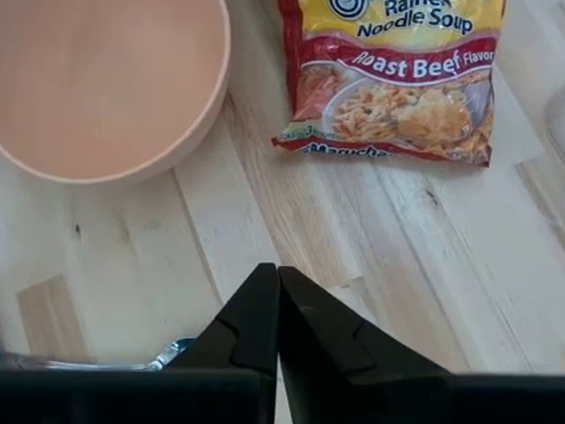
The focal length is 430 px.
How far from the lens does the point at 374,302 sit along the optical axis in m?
0.27

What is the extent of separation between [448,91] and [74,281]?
25.6 cm

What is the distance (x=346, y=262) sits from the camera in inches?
10.80

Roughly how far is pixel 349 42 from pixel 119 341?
23.1 cm

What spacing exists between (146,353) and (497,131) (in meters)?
0.26

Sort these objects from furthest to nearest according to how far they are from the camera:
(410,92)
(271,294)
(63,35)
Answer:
(63,35) → (410,92) → (271,294)

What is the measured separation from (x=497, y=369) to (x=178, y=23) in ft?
0.94

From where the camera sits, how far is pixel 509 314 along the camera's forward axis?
26.6 centimetres

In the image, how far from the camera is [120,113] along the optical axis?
28.5 centimetres

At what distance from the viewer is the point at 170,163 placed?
0.754ft

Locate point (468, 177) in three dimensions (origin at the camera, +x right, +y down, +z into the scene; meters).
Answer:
(0.113, -0.022, 0.280)

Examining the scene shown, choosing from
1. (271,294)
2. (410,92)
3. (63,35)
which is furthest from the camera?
(63,35)

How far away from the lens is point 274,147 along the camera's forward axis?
28.8cm

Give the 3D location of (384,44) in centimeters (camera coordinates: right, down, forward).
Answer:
(5.4, -8.9, 23.7)

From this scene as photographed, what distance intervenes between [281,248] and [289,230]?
0.48 inches

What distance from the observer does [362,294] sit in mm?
271

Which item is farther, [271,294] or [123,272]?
[123,272]

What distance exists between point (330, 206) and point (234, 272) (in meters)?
0.07

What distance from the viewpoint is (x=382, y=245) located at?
0.902 ft

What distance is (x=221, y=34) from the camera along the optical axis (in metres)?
0.23

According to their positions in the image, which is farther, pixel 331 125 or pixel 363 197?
pixel 363 197

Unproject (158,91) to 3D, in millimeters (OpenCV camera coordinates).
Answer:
(-85, -82, 287)

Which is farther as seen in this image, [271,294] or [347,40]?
[347,40]
